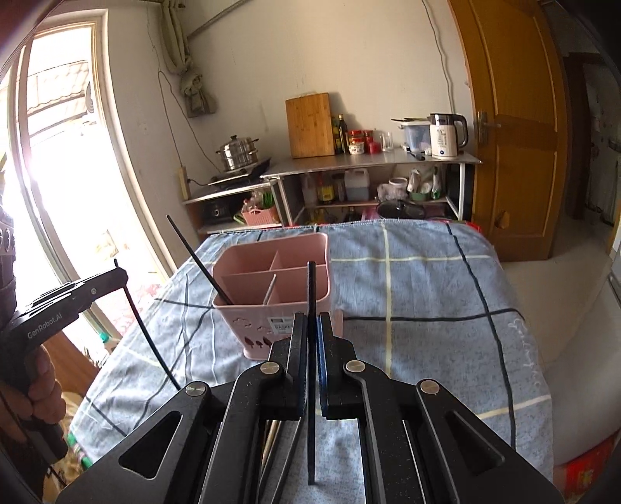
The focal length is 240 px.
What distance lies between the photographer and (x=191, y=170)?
1.503m

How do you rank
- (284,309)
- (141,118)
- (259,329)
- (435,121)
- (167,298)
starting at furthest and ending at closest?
(141,118) > (435,121) > (167,298) > (259,329) > (284,309)

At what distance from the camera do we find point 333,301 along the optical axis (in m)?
0.395

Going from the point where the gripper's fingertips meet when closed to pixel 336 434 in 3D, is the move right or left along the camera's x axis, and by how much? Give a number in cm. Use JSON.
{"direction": "right", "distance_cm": 3.0}

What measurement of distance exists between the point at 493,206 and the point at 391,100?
36.22 inches

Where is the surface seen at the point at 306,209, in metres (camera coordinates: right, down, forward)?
(-0.018, -0.360, 1.662)

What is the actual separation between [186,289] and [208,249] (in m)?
0.183

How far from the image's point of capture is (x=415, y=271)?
405mm

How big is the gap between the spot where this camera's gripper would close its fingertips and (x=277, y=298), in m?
0.176

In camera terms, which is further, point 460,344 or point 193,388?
point 460,344

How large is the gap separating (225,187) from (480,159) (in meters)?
1.516

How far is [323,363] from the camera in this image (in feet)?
0.265

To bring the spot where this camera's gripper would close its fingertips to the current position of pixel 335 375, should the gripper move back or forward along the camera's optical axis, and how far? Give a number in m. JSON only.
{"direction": "back", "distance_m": 0.055}

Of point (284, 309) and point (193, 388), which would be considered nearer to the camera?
point (193, 388)

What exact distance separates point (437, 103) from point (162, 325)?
176.7 cm

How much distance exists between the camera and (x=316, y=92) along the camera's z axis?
1308 mm

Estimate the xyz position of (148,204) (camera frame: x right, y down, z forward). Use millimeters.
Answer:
(-998, -346, 1214)

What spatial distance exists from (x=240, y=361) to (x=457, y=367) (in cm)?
30.2

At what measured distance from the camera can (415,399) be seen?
0.203 ft

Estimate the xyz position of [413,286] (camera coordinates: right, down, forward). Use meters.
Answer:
(0.177, 0.043, 0.375)

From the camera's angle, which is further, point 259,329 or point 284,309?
point 259,329

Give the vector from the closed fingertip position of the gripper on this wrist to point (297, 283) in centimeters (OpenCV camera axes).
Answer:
(-1.5, -0.9, 16.2)

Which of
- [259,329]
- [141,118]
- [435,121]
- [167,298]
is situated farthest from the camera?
[141,118]

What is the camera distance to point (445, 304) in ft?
1.065

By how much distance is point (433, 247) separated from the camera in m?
0.450

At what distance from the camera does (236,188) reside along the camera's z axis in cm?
131.7

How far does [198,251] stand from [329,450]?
64.4 centimetres
